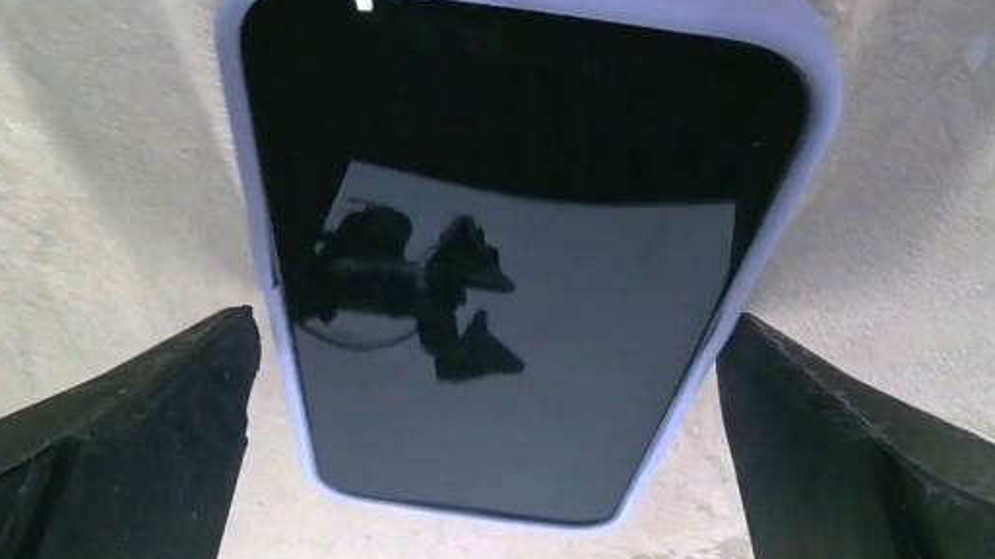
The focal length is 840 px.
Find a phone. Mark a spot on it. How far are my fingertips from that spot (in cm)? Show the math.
Where the fingertips would meet: at (485, 323), depth ≈ 14.8 cm
Phone: at (532, 111), depth ≈ 10.3 cm
Ahead = object depth - fingertip depth = 10.3 - 14.8 = -4.5 cm
Right of the fingertips ≈ 0.8 cm
Down from the fingertips ≈ -3.3 cm
Straight-line distance = sqrt(ahead^2 + right^2 + down^2) = sqrt((-4.5)^2 + 0.8^2 + (-3.3)^2) = 5.6 cm
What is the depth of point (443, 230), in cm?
12.0
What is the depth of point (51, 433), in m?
0.088
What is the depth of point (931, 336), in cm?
15.5
